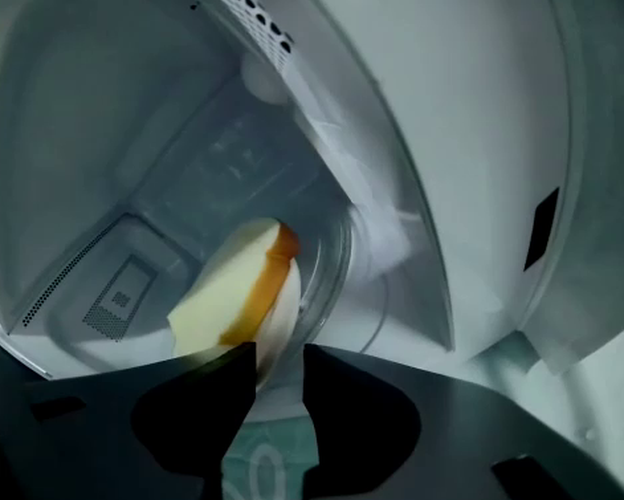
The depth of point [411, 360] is 8cm.
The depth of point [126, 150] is 15cm.
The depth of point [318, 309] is 13cm.
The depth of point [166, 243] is 29cm.
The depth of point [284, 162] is 27cm.
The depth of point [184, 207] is 28cm.
